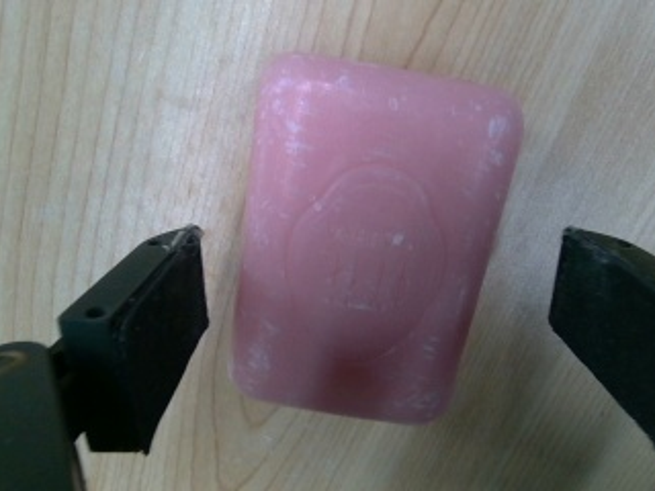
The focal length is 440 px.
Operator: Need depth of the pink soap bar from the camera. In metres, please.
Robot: About 0.077 m
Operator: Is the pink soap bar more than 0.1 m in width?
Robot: No
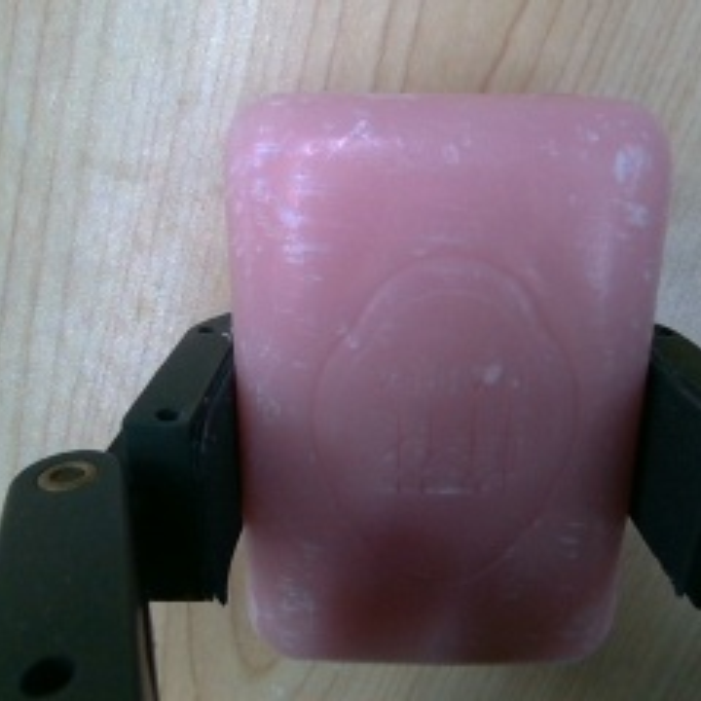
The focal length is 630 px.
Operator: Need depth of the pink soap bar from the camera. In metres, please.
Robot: About 0.072 m
